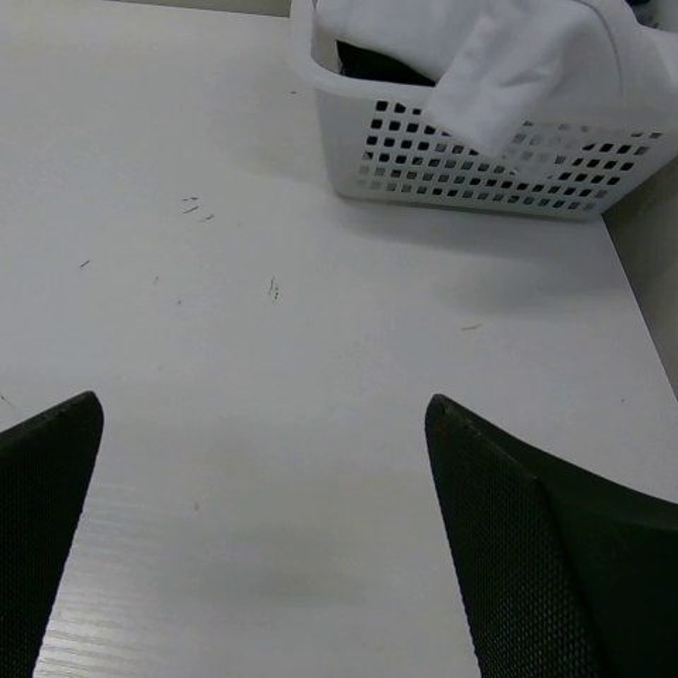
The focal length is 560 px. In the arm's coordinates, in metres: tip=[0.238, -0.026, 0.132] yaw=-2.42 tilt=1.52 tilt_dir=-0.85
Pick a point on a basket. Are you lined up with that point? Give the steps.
Basket: pixel (574, 161)
Going straight down, the gripper lands at: (257, 543)
Error right in the picture ~ 0.184 m
Error up in the picture ~ 0.211 m
Picture right, in the arm's axes = (cos(yaw), sin(yaw)) = (cos(-2.42), sin(-2.42)) = (-0.751, -0.661)
Picture up, in the arm's axes = (-sin(yaw), cos(yaw)) = (0.661, -0.751)
Move = error right * picture right + error up * picture up = 0.184 * (-0.751, -0.661) + 0.211 * (0.661, -0.751) = (0.001, -0.280) m
Target = tip + move = (0.238, -0.026) + (0.001, -0.280) = (0.239, -0.306) m
Distance to move = sqrt(0.001**2 + (-0.280)**2) = 0.280 m
Lined up (within 0.02 m)? 0.280 >= 0.02, so no
